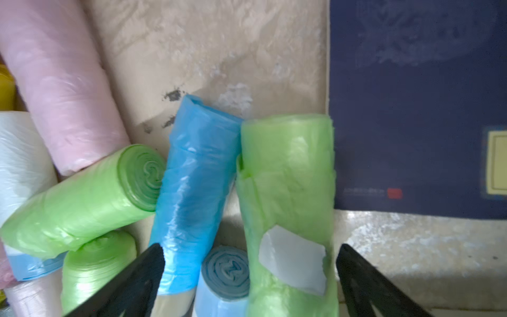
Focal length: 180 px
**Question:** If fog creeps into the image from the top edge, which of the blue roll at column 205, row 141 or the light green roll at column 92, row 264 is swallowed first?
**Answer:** the blue roll

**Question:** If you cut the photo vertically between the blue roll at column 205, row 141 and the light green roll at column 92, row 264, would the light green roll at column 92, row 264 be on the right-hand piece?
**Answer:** no

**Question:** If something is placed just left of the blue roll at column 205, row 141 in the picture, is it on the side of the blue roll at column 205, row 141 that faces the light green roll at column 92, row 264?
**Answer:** yes

